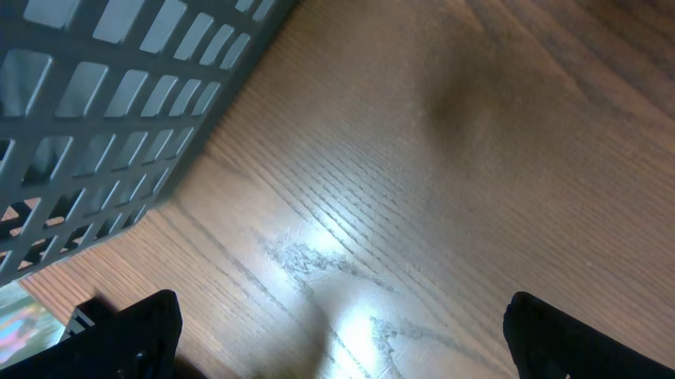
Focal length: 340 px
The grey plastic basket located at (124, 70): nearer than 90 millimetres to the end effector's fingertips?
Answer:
no
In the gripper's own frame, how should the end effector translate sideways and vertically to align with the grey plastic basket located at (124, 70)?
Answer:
91 millimetres to the left, 55 millimetres up
